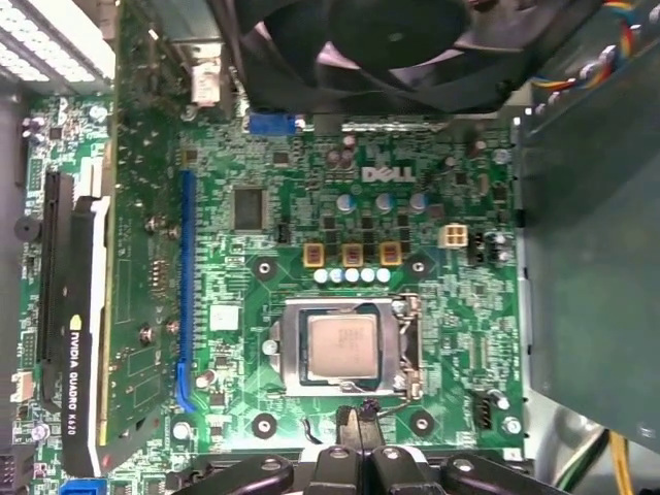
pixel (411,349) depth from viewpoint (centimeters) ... 19.6
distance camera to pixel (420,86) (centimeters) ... 14.9
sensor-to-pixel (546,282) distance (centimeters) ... 19.4
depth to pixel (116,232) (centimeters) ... 13.0
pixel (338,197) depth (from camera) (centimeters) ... 19.6
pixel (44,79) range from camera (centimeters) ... 19.0
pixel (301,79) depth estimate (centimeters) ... 14.0
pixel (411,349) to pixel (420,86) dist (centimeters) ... 11.7
